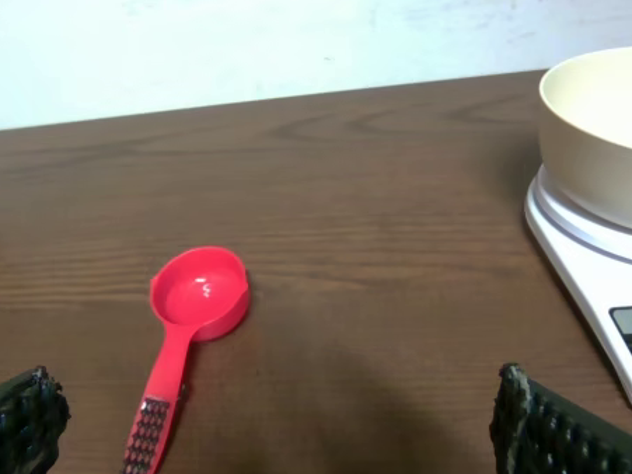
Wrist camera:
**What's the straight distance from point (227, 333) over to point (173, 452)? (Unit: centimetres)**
8.2

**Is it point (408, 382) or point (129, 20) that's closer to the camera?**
point (408, 382)

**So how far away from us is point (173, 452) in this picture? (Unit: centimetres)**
24.0

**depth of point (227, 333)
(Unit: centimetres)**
30.1

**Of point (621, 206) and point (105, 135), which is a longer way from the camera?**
point (105, 135)

